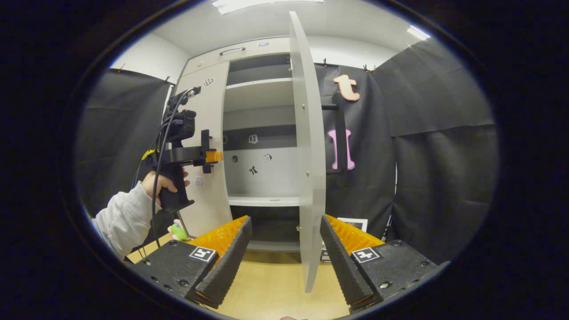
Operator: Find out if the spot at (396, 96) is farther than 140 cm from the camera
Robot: No
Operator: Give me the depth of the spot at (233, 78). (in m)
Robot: ~0.520 m
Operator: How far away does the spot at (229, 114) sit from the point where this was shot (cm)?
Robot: ~66.3 cm
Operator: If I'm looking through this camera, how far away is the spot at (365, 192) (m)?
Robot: ~0.910 m
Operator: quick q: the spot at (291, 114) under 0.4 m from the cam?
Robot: No
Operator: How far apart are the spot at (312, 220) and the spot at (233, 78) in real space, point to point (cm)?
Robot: ~69.7 cm
